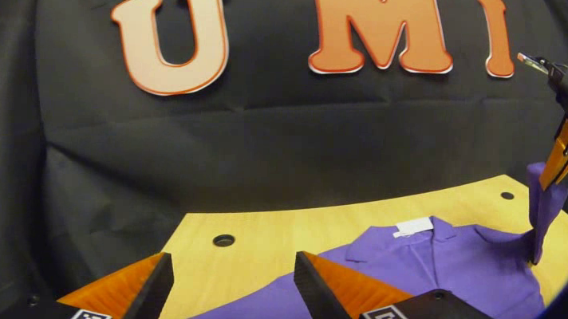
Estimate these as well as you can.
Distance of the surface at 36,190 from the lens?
505 millimetres

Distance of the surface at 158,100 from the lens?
573 millimetres

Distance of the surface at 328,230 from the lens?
624 millimetres

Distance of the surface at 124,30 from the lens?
491 millimetres

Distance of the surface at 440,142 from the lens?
641 millimetres

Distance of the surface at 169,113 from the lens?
590 millimetres

